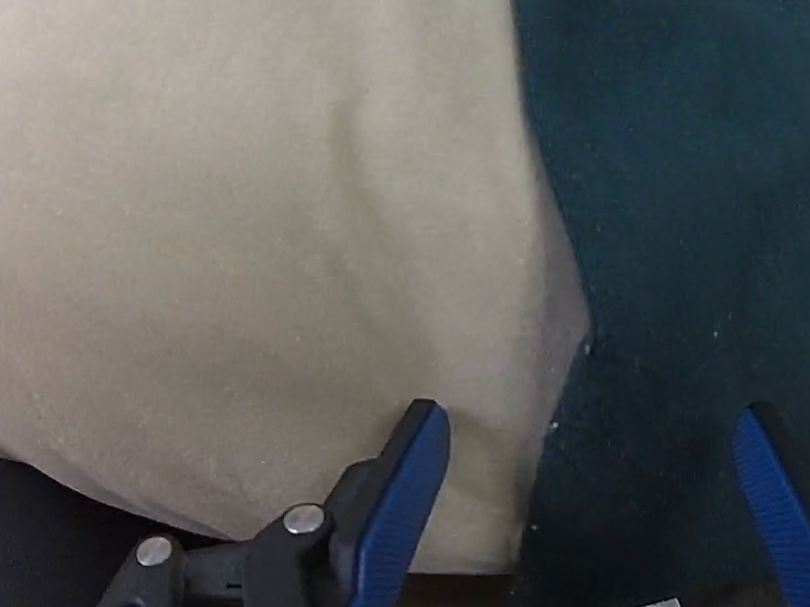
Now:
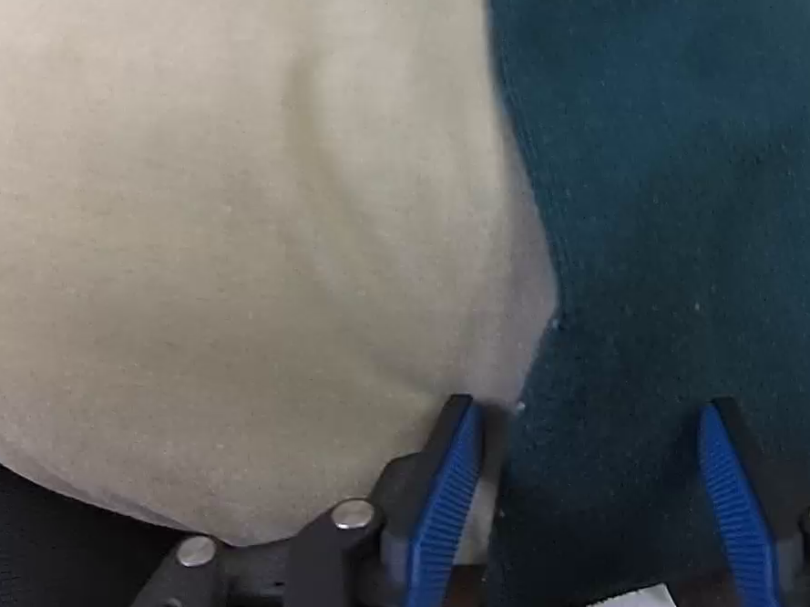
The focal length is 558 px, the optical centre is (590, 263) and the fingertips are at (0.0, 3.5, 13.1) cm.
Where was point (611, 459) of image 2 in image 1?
[636, 475]
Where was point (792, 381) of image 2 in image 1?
[801, 404]
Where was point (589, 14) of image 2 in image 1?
[613, 54]
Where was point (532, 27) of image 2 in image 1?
[560, 68]
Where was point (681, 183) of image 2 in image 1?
[700, 218]
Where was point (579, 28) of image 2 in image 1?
[603, 68]
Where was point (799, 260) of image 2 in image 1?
[809, 290]
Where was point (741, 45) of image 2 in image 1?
[755, 83]
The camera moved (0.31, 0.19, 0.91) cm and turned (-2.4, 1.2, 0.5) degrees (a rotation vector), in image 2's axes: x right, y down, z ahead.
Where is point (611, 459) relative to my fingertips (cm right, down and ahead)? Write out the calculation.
In image 1: (636, 475)
Lens distortion: too large to triangulate
Depth ≈ 11.5 cm
Right of the camera ≈ 0.4 cm
Down from the camera ≈ 4.2 cm
From the fingertips = (right, down, depth) - fingertips = (0.4, 4.2, 11.5) - (0.0, 3.5, 13.1) = (0.4, 0.7, -1.6) cm
Would the fingertips close on that exact spot? yes
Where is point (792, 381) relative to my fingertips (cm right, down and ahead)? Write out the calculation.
In image 1: (801, 404)
Lens distortion: too large to triangulate
Depth ≈ 14.5 cm
Right of the camera ≈ 5.6 cm
Down from the camera ≈ 3.3 cm
From the fingertips = (right, down, depth) - fingertips = (5.6, 3.3, 14.5) - (0.0, 3.5, 13.1) = (5.6, -0.2, 1.4) cm
Would the fingertips close on that exact spot? no
